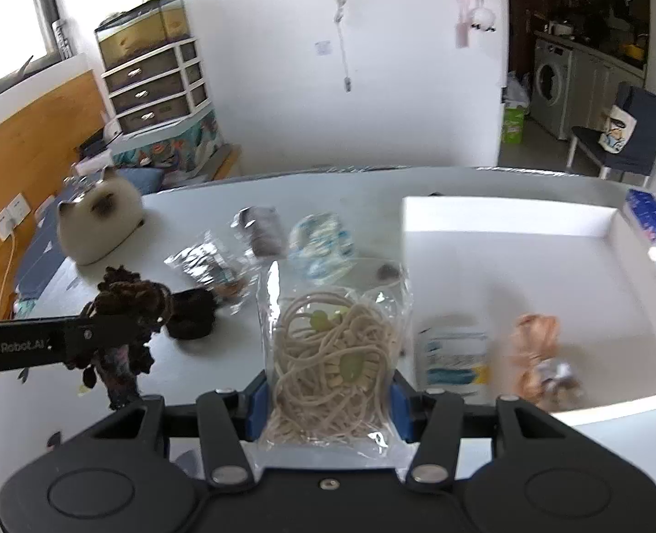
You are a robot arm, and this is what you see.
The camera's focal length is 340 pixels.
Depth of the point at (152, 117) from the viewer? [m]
1.062
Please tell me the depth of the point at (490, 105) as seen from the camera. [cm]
114.8
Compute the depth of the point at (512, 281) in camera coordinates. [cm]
34.9
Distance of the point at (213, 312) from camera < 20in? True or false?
True.
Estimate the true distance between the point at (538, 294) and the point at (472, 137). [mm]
1151
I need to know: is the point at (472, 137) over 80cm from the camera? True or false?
True.
